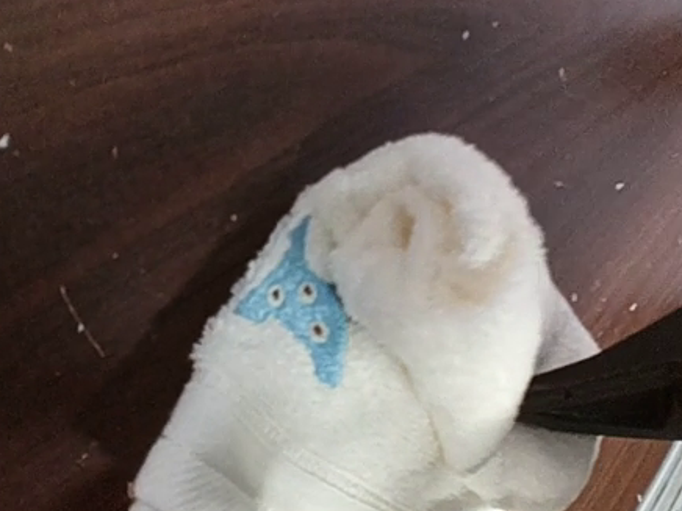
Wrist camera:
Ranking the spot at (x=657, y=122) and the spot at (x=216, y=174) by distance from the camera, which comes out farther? The spot at (x=657, y=122) is the farther one.
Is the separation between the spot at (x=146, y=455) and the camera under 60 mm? no
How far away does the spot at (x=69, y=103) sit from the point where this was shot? 108 mm or so.
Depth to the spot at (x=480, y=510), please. Around 150 mm.
